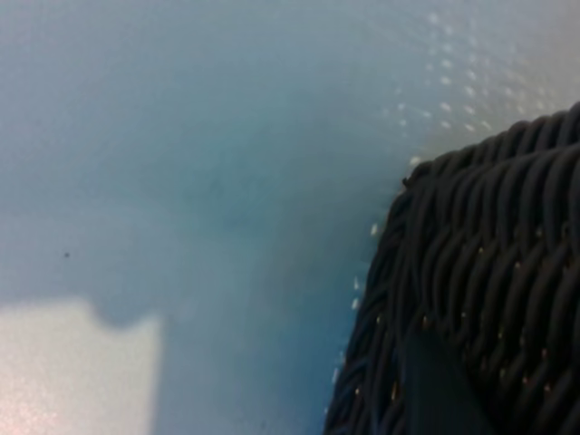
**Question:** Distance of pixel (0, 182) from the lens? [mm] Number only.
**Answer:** 110

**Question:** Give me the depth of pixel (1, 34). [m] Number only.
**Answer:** 0.107

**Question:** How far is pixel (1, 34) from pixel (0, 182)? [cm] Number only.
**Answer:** 3.4

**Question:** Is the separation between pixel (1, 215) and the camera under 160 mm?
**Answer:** Yes.

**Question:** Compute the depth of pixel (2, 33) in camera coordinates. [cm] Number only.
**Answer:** 10.7

